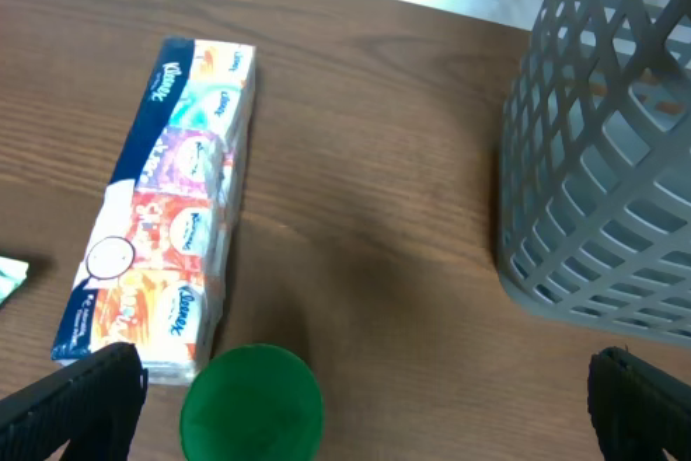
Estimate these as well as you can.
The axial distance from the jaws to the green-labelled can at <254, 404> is 0.08 meters.
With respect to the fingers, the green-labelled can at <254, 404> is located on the left.
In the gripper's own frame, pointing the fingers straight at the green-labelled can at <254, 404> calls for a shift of 0.05 meters left and 0.10 meters down.
